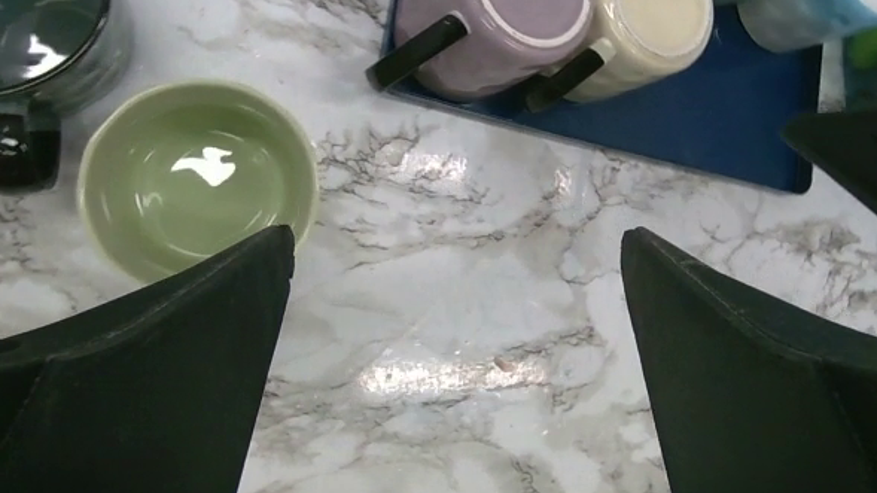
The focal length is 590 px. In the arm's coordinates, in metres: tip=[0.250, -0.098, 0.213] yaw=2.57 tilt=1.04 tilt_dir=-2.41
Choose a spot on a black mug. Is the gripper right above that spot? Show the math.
Black mug: pixel (64, 12)
Going straight down, the gripper lands at: (325, 236)
Error right in the image ≈ -0.129 m
Error up in the image ≈ 0.108 m
Image right, in the arm's axes = (cos(yaw), sin(yaw)) = (cos(2.57), sin(2.57)) = (-0.841, 0.541)
Image up, in the arm's axes = (-sin(yaw), cos(yaw)) = (-0.541, -0.841)
Move = error right × image right + error up × image up = -0.129 × (-0.841, 0.541) + 0.108 × (-0.541, -0.841) = (0.050, -0.161) m
Target = tip + move = (0.250, -0.098) + (0.050, -0.161) = (0.300, -0.259) m
Distance to move = √(0.050² + (-0.161)²) = 0.169 m
Lined up (within 0.02 m)? 0.169 ≥ 0.02, so no
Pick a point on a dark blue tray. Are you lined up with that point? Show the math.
Dark blue tray: pixel (712, 116)
Going straight down, the gripper lands at: (325, 236)
Error right in the image ≈ 0.290 m
Error up in the image ≈ 0.089 m
Image right, in the arm's axes = (cos(yaw), sin(yaw)) = (cos(2.57), sin(2.57)) = (-0.841, 0.541)
Image up, in the arm's axes = (-sin(yaw), cos(yaw)) = (-0.541, -0.841)
Move = error right × image right + error up × image up = 0.290 × (-0.841, 0.541) + 0.089 × (-0.541, -0.841) = (-0.292, 0.082) m
Target = tip + move = (0.250, -0.098) + (-0.292, 0.082) = (-0.042, -0.016) m
Distance to move = √((-0.292)² + 0.082²) = 0.303 m
Lined up (within 0.02 m)? 0.303 ≥ 0.02, so no
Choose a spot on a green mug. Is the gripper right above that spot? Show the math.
Green mug: pixel (200, 164)
Going straight down, the gripper lands at: (325, 236)
Error right in the image ≈ -0.066 m
Error up in the image ≈ 0.038 m
Image right, in the arm's axes = (cos(yaw), sin(yaw)) = (cos(2.57), sin(2.57)) = (-0.841, 0.541)
Image up, in the arm's axes = (-sin(yaw), cos(yaw)) = (-0.541, -0.841)
Move = error right × image right + error up × image up = -0.066 × (-0.841, 0.541) + 0.038 × (-0.541, -0.841) = (0.035, -0.068) m
Target = tip + move = (0.250, -0.098) + (0.035, -0.068) = (0.285, -0.166) m
Distance to move = √(0.035² + (-0.068)²) = 0.076 m
Lined up (within 0.02 m)? 0.076 ≥ 0.02, so no
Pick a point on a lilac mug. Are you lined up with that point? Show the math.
Lilac mug: pixel (495, 11)
Going straight down, the gripper lands at: (325, 236)
Error right in the image ≈ 0.061 m
Error up in the image ≈ 0.107 m
Image right, in the arm's axes = (cos(yaw), sin(yaw)) = (cos(2.57), sin(2.57)) = (-0.841, 0.541)
Image up, in the arm's axes = (-sin(yaw), cos(yaw)) = (-0.541, -0.841)
Move = error right × image right + error up × image up = 0.061 × (-0.841, 0.541) + 0.107 × (-0.541, -0.841) = (-0.109, -0.057) m
Target = tip + move = (0.250, -0.098) + (-0.109, -0.057) = (0.141, -0.155) m
Distance to move = √((-0.109)² + (-0.057)²) = 0.123 m
Lined up (within 0.02 m)? 0.123 ≥ 0.02, so no
